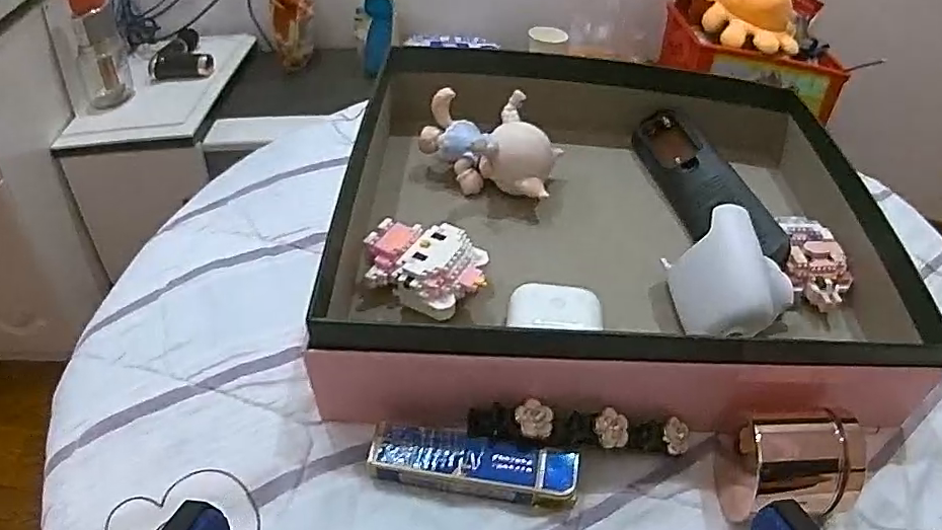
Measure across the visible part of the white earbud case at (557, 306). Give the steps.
Physical span ~ 4.1 cm
Opposite edges: (508, 304), (600, 308)
Span in the image = sqrt((600 - 508)**2 + (308 - 304)**2) = 92 px
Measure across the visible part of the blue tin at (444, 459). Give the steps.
Physical span ~ 7.8 cm
Opposite edges: (371, 447), (577, 482)
Span in the image = sqrt((577 - 371)**2 + (482 - 447)**2) = 209 px
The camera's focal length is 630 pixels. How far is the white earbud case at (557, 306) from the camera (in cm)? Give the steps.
Depth = focal length * physical span / span in the image = 630 * 4.1 / 92 = 28.1 cm
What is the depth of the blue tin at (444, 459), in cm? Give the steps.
Depth = focal length * physical span / span in the image = 630 * 7.8 / 209 = 23.5 cm
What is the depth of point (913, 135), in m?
1.307
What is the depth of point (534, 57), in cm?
36.8
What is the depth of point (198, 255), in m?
0.306
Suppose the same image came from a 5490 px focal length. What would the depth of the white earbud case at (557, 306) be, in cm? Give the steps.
Depth = focal length * physical span / span in the image = 5490 * 4.1 / 92 = 244.7 cm
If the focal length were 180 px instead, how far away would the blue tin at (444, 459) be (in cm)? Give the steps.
Depth = focal length * physical span / span in the image = 180 * 7.8 / 209 = 6.7 cm
